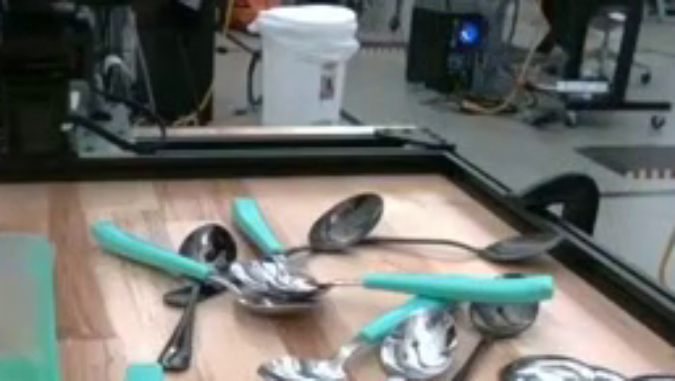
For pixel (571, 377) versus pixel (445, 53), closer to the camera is pixel (571, 377).
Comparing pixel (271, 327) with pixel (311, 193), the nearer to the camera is pixel (271, 327).
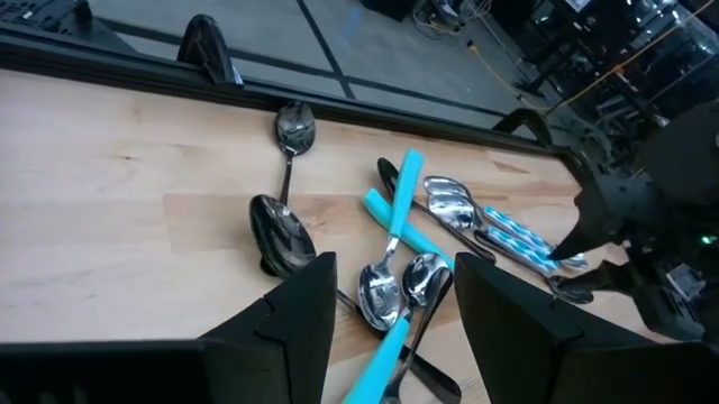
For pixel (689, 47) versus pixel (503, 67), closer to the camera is pixel (689, 47).
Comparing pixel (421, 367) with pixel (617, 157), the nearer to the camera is pixel (421, 367).
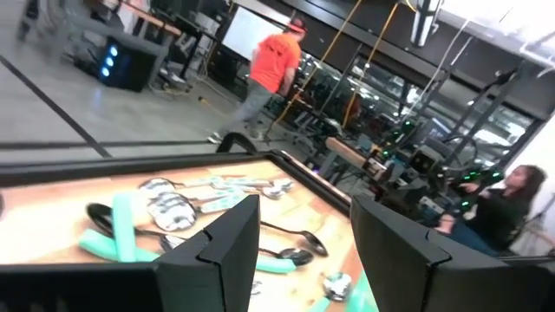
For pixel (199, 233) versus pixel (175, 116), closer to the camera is pixel (199, 233).
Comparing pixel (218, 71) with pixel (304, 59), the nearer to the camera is pixel (304, 59).
